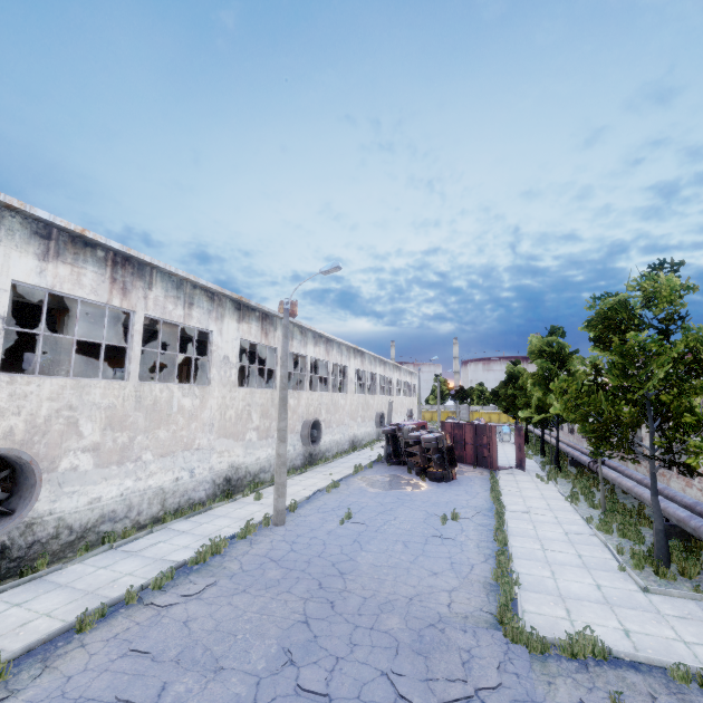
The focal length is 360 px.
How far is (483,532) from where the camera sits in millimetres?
13089

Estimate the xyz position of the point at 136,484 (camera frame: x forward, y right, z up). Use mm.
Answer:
(13110, -7871, -4917)

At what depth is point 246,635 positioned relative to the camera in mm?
7182

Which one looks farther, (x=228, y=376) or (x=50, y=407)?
(x=228, y=376)

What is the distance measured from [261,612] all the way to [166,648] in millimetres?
1961

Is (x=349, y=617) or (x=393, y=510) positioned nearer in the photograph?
(x=349, y=617)

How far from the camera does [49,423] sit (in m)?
10.6

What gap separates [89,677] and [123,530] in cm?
684

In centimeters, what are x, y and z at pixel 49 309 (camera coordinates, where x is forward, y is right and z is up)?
(1729, -1453, 197)

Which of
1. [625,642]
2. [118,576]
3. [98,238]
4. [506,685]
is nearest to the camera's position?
[506,685]

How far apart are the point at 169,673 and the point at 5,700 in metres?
2.40

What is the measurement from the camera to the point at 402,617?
26.0ft

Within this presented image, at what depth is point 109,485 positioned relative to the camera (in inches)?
480

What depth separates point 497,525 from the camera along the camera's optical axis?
43.2 ft

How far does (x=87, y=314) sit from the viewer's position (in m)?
14.7

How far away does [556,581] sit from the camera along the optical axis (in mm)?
9541

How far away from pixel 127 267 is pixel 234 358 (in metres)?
6.78

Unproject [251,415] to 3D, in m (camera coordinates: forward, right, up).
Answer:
(19.67, -5.50, -3.58)

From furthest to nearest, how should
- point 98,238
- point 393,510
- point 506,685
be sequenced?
point 393,510 → point 98,238 → point 506,685

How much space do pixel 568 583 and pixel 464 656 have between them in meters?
4.61

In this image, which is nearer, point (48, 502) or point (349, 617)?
point (349, 617)

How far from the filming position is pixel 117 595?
28.8 feet

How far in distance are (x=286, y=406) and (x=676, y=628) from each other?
40.4 ft
